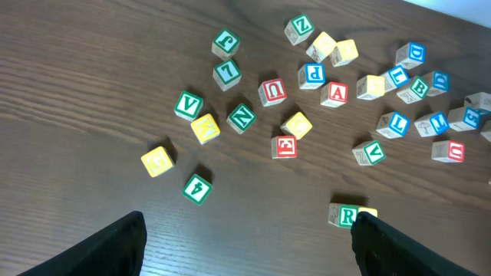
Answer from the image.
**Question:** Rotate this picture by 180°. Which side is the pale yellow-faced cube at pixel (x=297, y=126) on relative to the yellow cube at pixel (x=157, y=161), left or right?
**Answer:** left

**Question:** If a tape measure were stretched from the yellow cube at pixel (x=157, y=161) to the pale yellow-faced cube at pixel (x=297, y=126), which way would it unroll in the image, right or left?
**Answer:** right

